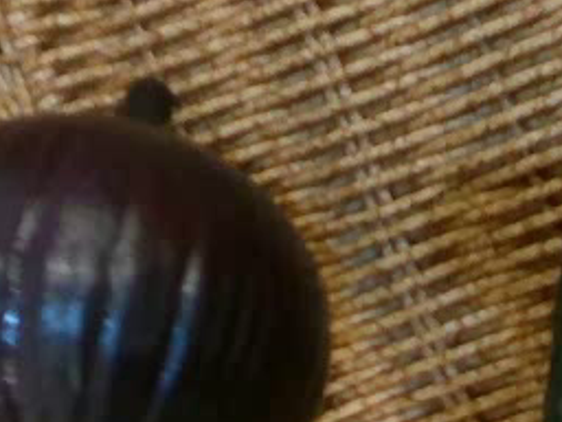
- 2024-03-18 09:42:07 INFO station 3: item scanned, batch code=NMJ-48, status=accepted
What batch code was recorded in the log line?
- NMJ-48
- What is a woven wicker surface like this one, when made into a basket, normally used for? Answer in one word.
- Storage
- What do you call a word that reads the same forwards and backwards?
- A palindrome
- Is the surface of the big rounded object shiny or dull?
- Shiny
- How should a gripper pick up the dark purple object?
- Grip it gently around its widest part, as its smooth, rounded skin could slip or bruise.
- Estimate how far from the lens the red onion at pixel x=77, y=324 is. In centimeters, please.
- 19.5 cm
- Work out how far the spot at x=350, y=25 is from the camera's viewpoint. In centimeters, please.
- 24.7 cm
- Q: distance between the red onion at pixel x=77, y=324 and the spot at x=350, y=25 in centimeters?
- 8.4 cm
